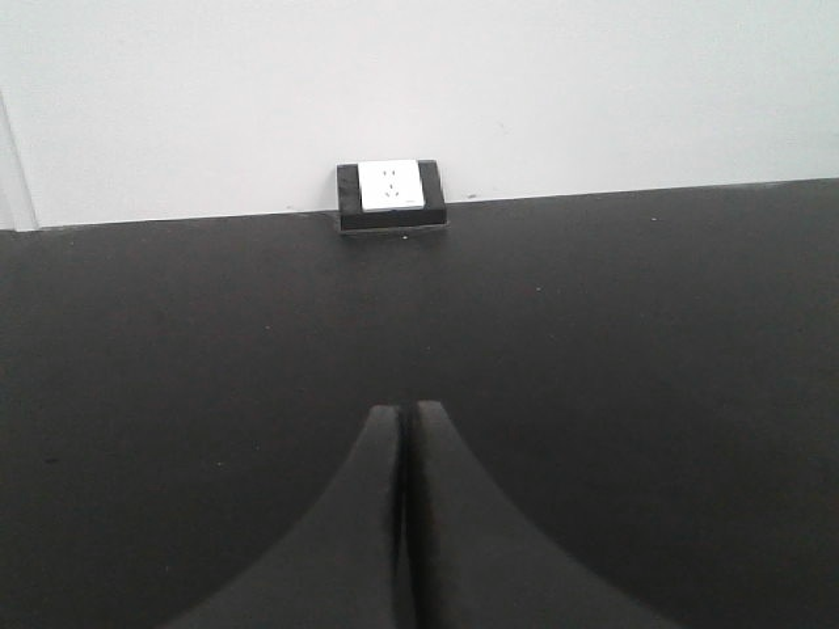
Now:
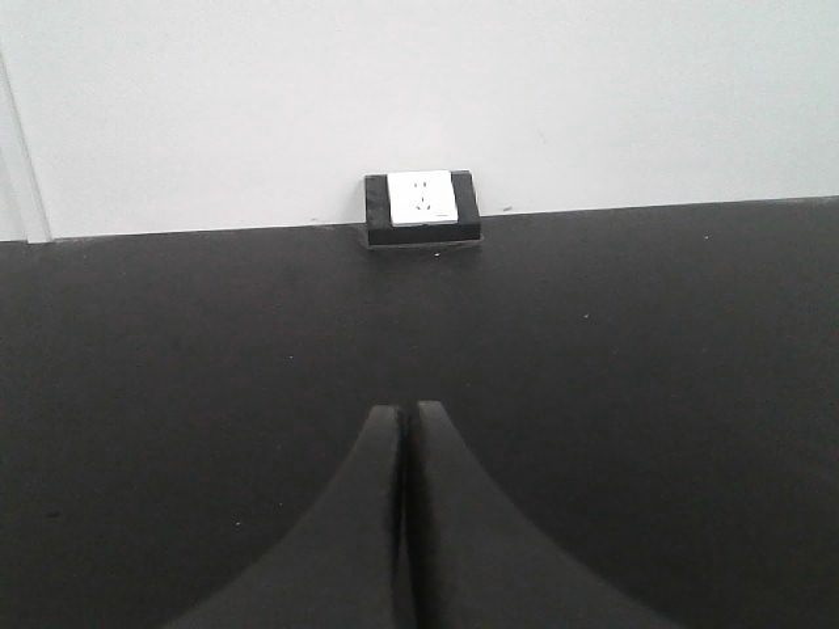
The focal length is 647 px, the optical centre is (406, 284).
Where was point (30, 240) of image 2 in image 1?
[18, 229]
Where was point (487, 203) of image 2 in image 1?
[452, 191]
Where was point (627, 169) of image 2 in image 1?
[582, 158]
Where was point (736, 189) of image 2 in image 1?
[684, 175]
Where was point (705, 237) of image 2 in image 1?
[653, 220]
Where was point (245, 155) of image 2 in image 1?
[223, 146]
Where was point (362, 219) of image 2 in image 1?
[335, 206]
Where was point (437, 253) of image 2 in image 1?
[405, 236]
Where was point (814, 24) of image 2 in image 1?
[752, 20]
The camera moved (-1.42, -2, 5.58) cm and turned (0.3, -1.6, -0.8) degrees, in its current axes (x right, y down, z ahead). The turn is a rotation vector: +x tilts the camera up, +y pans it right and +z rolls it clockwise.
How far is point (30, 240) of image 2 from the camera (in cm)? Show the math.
Match in image 1: (18, 229)
Lens distortion: small
Corrected for the turn = (18, 229) rotated by (-0.3, 1.6, 0.8) degrees = (43, 228)
Disparity in x = 43 - 30 = 13 px
Pixels from centre = 43 - 406 = -363 px
Depth = (focal length * move right - pixels from centre * move ahead) / disparity = (647 * (-1.42) - (-363) * 5.58) / 13 = (-918.74 - (-2025.54)) / 13 = 1106.8 / 13 = 85.1 cm
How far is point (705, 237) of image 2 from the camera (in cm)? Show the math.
Match in image 1: (653, 220)
Lens distortion: small
Corrected for the turn = (653, 220) rotated by (-0.3, 1.6, 0.8) degrees = (675, 226)
Disparity in x = 675 - 705 = -30 px
Pixels from centre = 675 - 406 = 269 px
Depth = (focal length * move right - pixels from centre * move ahead) / disparity = (647 * (-1.42) - 269 * 5.58) / (-30) = (-918.74 - 1501.02) / (-30) = -2419.76 / (-30) = 80.7 cm
